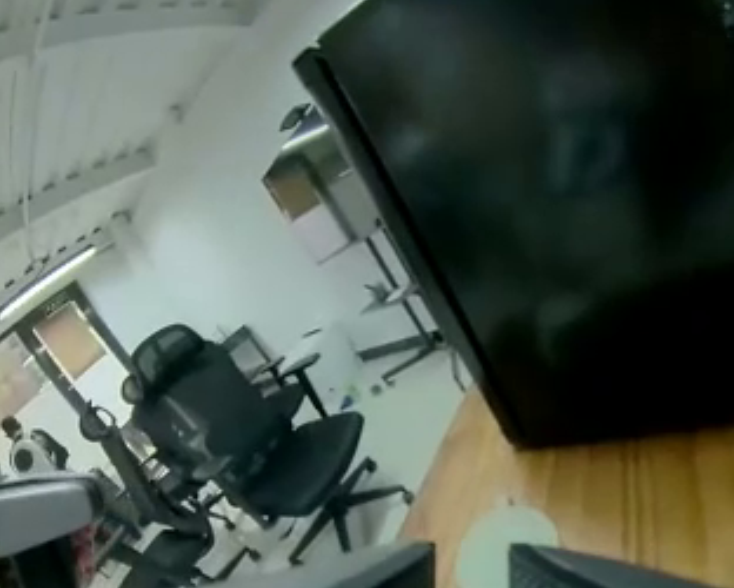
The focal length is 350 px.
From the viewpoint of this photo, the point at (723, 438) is 21.4 centimetres away.
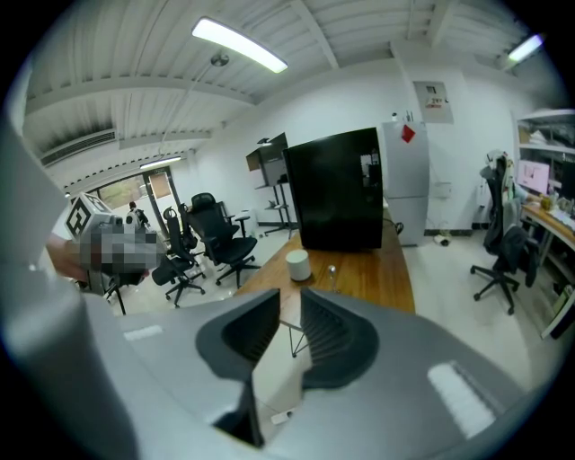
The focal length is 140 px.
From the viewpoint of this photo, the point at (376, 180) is 41.2 centimetres away.
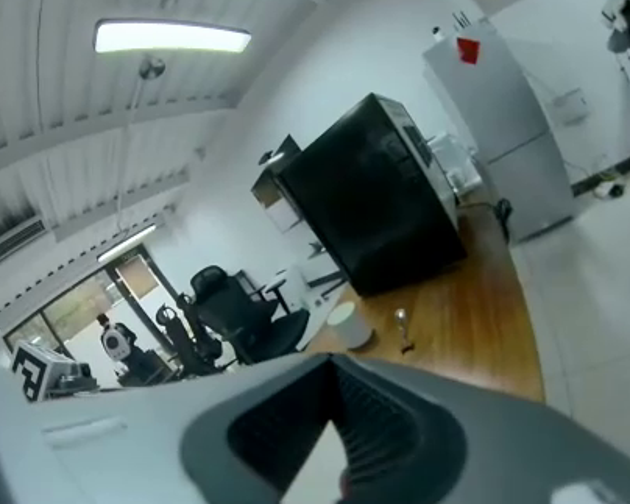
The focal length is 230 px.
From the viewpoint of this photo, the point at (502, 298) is 37.3 centimetres away.
